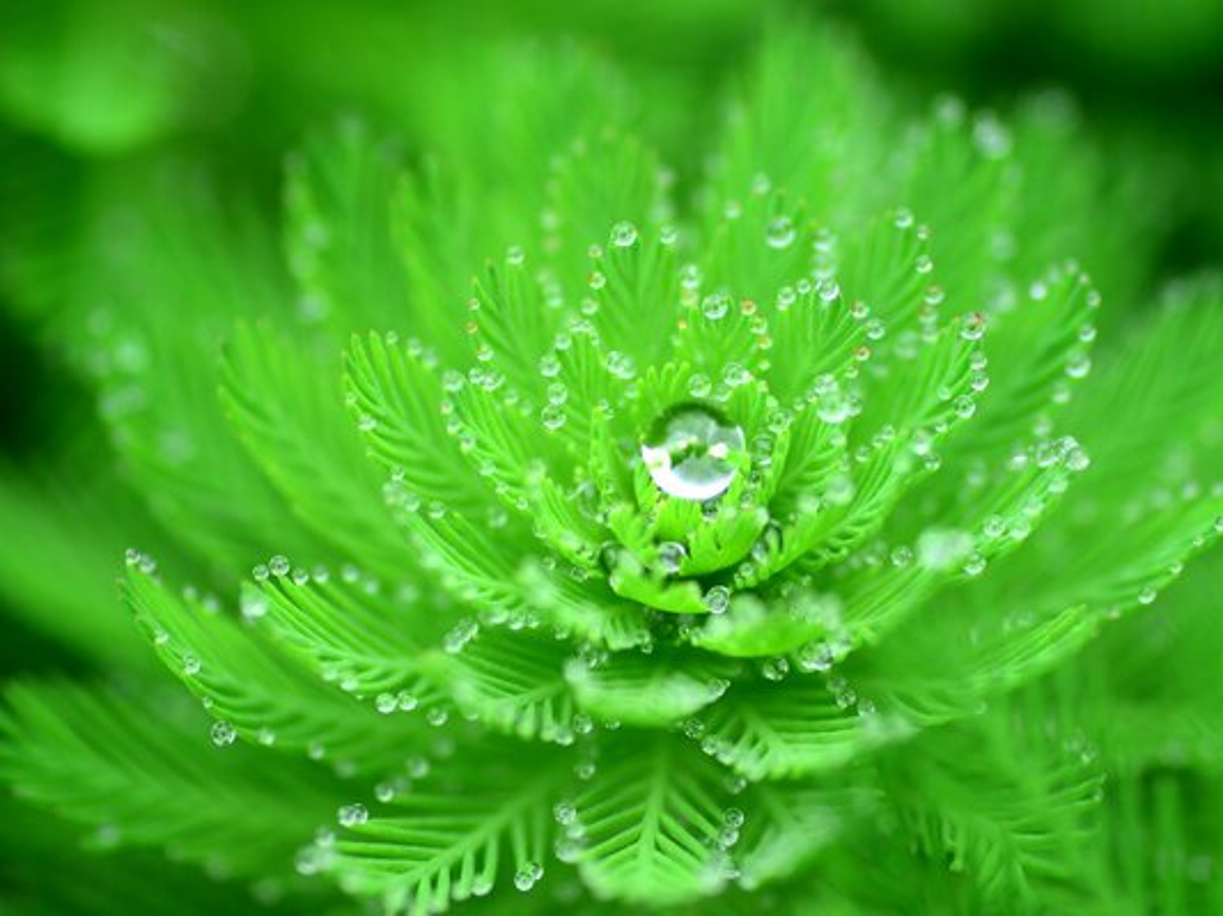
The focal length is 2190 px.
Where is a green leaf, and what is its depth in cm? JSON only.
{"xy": [258, 680], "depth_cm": 11.3}
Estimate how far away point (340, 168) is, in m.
0.134
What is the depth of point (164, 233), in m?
0.141
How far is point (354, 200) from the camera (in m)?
0.132
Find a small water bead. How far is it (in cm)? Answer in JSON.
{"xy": [694, 453], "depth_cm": 10.8}
